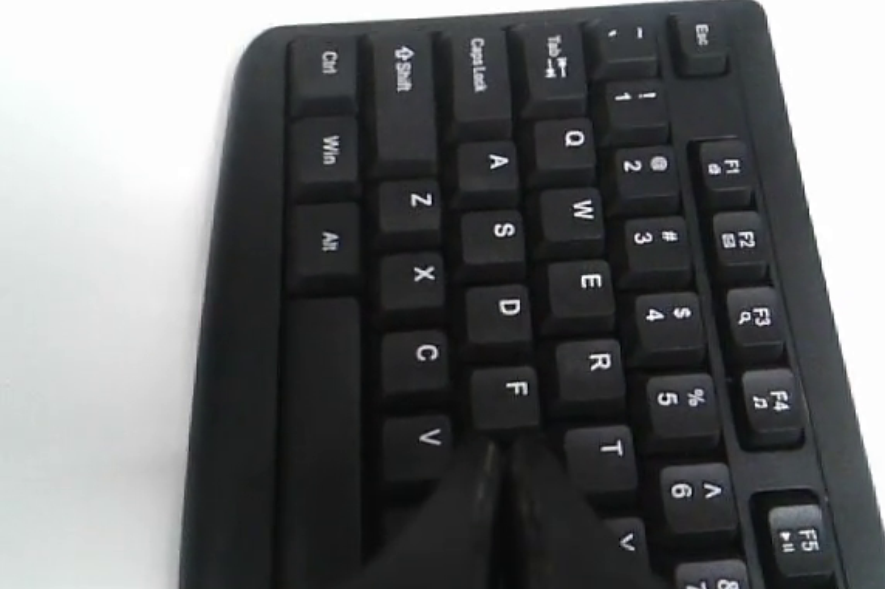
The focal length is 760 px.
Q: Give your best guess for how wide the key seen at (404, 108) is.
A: It measures about 1.5 centimetres.
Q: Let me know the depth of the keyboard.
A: Depth: 17.6 centimetres.
